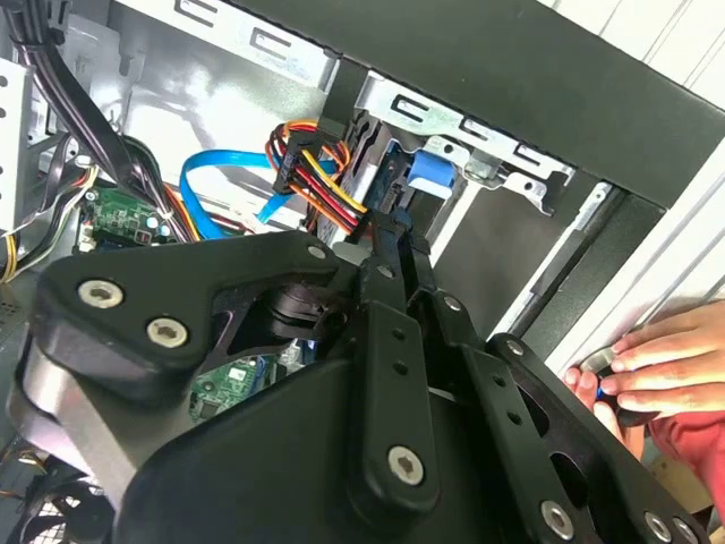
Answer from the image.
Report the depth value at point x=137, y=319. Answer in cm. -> Around 6.8 cm
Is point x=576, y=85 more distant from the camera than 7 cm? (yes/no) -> Yes
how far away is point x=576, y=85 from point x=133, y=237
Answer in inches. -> Around 11.9 in
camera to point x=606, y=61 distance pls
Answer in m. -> Around 0.140 m
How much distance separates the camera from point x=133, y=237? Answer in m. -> Around 0.328 m
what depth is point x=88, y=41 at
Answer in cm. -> Around 22.5 cm
